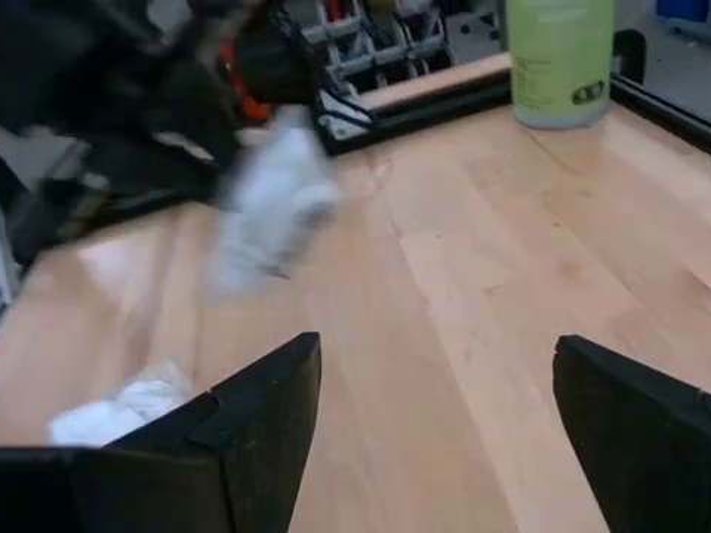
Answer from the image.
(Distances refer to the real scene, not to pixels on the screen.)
The vector from the spot at (369,430) to the spot at (412,86) has a length of 0.538 m.
Comparing the spot at (449,181) with the spot at (550,243), the object at greater depth is the spot at (449,181).
Along the camera's viewing axis, the spot at (105,350) is 0.432 m out.
Weighing the spot at (529,194) against the spot at (305,388) for camera distance, the nearer is the spot at (305,388).
Comparing the spot at (369,430) with the spot at (412,86), the nearer to the camera is the spot at (369,430).
